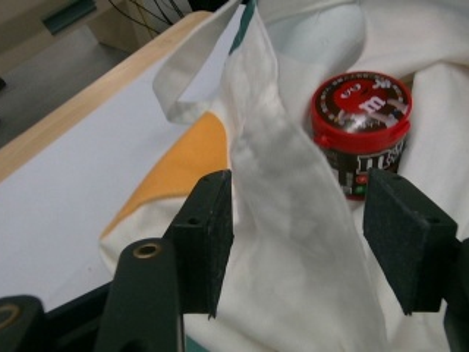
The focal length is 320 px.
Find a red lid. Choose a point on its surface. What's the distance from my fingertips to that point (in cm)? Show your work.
Where the fingertips would meet: at (294, 197), depth ≈ 11.4 cm
Red lid: at (362, 99), depth ≈ 20.6 cm
Ahead = object depth - fingertip depth = 20.6 - 11.4 = 9.2 cm
Right of the fingertips ≈ 5.2 cm
Down from the fingertips ≈ -5.7 cm
Distance = √(ahead² + right² + down²) = √(9.2² + 5.2² + (-5.7)²) = 12.0 cm
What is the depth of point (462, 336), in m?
0.064
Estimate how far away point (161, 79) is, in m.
0.243
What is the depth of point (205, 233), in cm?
7.2
